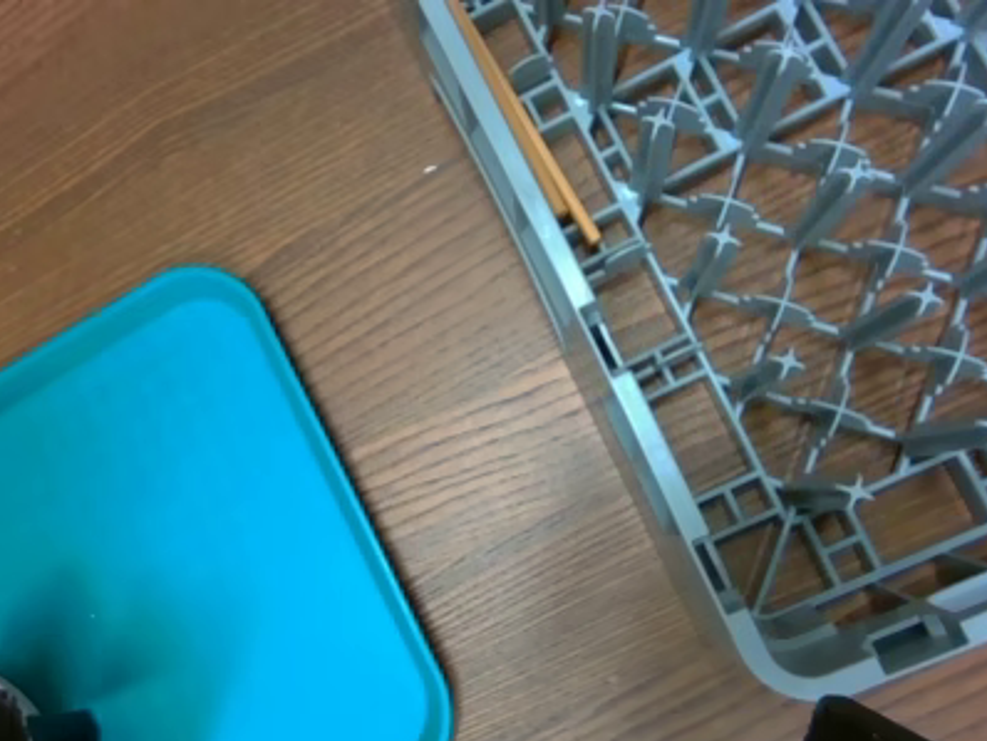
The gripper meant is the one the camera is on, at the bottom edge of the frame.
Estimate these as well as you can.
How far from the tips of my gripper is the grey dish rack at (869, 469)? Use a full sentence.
The Euclidean distance from the gripper fingertips to the grey dish rack is 0.345 m.
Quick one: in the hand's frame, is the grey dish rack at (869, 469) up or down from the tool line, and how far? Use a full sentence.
For the arm to point straight at the grey dish rack at (869, 469), its up/down shift in gripper coordinates is 0.093 m down.
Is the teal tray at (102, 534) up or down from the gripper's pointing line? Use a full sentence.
In the tool frame, pointing straight at the teal tray at (102, 534) requires the gripper to move down.
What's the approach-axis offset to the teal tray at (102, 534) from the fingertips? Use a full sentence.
Along the gripper's pointing direction, the teal tray lies ahead of the fingertips by 0.318 m.
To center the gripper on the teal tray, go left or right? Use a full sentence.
Measured against the claw, the teal tray lies left.
